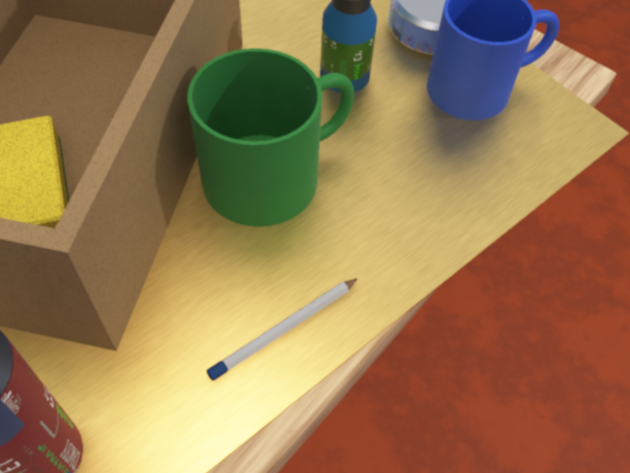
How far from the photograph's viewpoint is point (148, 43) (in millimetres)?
608

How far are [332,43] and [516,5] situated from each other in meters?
0.150

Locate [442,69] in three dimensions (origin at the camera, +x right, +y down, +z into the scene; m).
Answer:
(0.102, -0.134, 0.551)

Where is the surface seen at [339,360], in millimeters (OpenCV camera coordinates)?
(16, 81, 453)

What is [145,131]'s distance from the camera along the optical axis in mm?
424

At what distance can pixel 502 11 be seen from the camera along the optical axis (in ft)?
1.829

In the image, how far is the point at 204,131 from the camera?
0.441 m

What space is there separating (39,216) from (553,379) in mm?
966

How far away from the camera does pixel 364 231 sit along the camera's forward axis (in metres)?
0.509

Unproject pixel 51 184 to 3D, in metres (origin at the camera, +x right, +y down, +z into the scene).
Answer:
(-0.183, -0.036, 0.487)

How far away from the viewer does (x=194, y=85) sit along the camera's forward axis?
18.13 inches

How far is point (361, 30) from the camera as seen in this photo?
0.534m

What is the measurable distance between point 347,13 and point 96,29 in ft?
0.778

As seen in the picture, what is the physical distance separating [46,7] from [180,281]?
0.993ft

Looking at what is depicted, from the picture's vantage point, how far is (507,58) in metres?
0.519

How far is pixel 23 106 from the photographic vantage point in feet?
1.845
